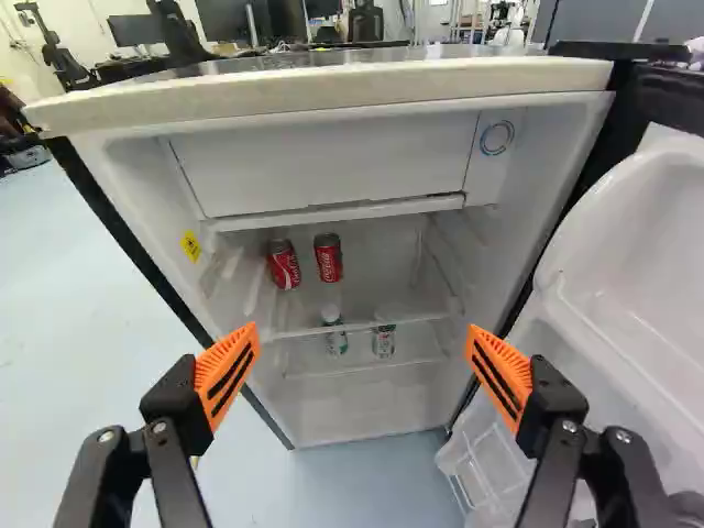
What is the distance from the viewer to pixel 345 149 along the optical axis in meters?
0.290

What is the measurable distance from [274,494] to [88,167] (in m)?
0.734

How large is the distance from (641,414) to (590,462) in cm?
14.0

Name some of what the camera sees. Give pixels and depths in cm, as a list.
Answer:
- white freezer panel [326,169]: 30.3 cm
- small fridge [330,92]: 18.3 cm

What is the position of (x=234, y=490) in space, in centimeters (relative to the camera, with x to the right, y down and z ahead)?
(-31.2, 51.6, 62.0)

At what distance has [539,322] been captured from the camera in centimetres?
26.3

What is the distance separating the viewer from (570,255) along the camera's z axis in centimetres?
21.3

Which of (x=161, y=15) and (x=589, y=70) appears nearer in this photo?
(x=589, y=70)

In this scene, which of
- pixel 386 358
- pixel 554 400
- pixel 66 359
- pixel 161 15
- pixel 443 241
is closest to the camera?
pixel 554 400

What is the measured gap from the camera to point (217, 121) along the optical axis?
0.612ft

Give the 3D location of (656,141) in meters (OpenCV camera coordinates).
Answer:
(0.208, -0.096, 0.177)

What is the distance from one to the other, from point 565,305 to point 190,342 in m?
1.089

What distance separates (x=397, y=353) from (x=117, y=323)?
112.0cm

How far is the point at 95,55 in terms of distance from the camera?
346.2cm

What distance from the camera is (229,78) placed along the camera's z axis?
174 millimetres

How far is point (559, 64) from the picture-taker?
188mm

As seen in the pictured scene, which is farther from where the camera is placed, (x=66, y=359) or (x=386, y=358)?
(x=66, y=359)

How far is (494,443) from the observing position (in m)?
0.401
